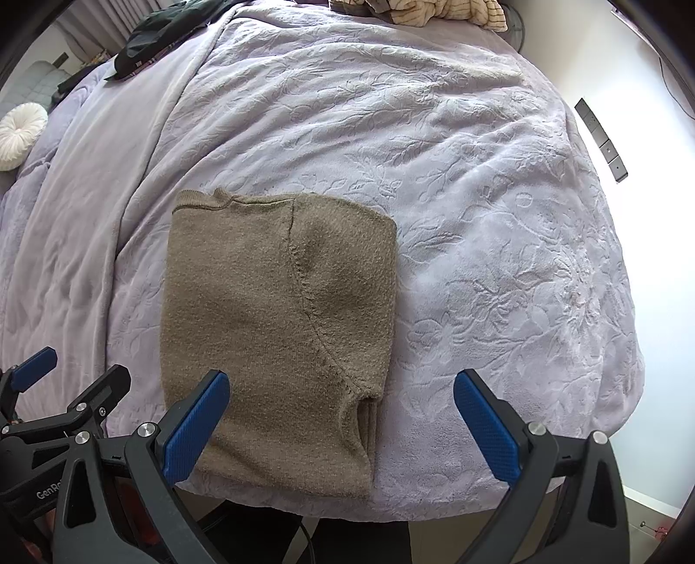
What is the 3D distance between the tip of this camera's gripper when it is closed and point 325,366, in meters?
0.078

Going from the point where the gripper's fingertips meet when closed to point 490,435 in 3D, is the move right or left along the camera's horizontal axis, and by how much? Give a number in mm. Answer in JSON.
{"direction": "right", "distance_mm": 52}

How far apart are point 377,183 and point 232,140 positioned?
0.202 metres

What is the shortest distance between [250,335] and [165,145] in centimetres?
33.1

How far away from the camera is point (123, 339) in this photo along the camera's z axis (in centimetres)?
25.5

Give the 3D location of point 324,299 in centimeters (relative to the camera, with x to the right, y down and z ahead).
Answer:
(-1.4, 0.3, 21.5)

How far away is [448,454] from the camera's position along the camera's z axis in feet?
0.642

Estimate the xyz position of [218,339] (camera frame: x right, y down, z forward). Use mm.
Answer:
(-104, 36, 208)

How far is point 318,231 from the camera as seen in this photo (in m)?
0.223

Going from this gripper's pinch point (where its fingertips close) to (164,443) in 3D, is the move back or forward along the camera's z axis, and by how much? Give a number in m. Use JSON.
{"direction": "back", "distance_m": 0.067}

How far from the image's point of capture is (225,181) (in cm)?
28.0

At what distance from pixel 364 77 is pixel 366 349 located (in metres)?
0.369

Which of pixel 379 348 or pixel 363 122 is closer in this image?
pixel 379 348

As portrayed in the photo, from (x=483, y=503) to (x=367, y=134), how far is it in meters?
0.422

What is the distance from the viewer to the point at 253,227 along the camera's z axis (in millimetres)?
240

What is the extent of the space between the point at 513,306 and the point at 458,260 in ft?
0.236

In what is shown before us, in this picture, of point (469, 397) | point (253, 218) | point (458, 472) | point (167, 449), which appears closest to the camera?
point (167, 449)

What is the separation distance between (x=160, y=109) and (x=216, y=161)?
15.4 cm

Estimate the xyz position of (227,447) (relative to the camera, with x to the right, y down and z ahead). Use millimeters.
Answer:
(-97, 128, 187)

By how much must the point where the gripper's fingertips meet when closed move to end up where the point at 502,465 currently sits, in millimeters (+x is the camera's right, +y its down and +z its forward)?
(52, 19, -66)

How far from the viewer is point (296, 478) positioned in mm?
177

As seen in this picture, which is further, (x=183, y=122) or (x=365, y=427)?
(x=183, y=122)

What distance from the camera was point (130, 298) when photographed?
26.6cm

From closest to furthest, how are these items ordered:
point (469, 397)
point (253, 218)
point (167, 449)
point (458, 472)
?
point (167, 449), point (469, 397), point (458, 472), point (253, 218)

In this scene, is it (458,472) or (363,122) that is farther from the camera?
(363,122)

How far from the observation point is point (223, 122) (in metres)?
0.286

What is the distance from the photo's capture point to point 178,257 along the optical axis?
0.219 meters
